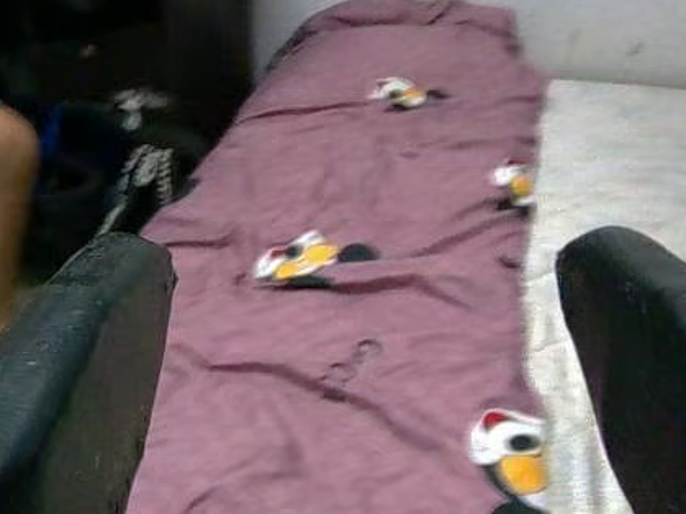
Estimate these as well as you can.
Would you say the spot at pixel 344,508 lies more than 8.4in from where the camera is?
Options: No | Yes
Yes
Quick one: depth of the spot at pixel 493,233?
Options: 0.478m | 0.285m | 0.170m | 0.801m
0.801m
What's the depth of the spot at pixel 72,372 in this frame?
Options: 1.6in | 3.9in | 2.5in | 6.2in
2.5in
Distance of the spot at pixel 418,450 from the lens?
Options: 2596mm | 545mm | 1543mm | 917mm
545mm
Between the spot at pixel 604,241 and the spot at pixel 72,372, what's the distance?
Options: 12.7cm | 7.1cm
7.1cm
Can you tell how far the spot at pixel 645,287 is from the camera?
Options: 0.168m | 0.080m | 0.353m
0.080m
